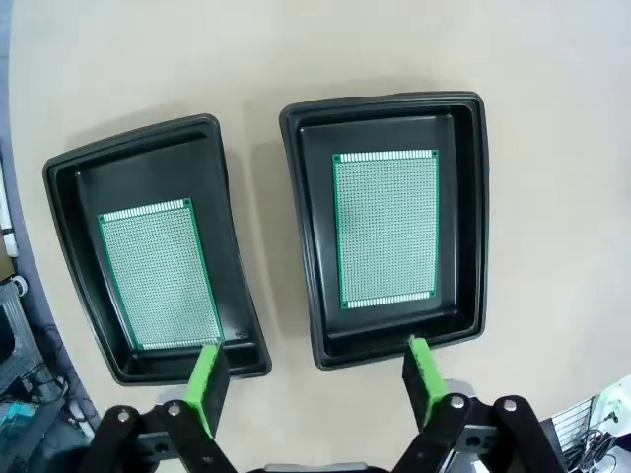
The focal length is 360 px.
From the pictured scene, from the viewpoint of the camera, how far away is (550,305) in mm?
311

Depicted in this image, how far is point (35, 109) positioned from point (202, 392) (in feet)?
0.791

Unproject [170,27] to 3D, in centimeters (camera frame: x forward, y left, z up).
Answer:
(19.9, 9.5, 14.8)

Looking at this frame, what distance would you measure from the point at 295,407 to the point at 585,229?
1.119 ft

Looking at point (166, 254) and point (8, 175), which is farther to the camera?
point (8, 175)

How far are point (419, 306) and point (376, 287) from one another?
0.144 feet

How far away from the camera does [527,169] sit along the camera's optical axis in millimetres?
266

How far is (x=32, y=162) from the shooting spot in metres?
0.206

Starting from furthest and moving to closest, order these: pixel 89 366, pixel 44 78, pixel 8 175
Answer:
pixel 8 175 → pixel 89 366 → pixel 44 78

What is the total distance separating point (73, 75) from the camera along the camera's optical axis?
195 mm

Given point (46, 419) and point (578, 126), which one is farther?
point (46, 419)

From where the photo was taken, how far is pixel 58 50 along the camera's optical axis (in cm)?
18.7

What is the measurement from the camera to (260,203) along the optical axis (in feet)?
0.793

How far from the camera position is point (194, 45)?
0.675ft

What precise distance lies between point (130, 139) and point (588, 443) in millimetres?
1033

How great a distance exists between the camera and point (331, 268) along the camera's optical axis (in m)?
0.261

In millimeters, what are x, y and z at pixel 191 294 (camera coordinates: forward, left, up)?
(247, 85, -36)

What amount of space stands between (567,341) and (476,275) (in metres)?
0.216

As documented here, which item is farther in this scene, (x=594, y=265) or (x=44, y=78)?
(x=594, y=265)

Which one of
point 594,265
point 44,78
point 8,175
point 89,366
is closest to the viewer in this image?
point 44,78

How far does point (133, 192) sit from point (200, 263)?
2.70 inches

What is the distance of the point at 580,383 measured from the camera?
367mm

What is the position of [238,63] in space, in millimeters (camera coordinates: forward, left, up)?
(214, 48, 120)
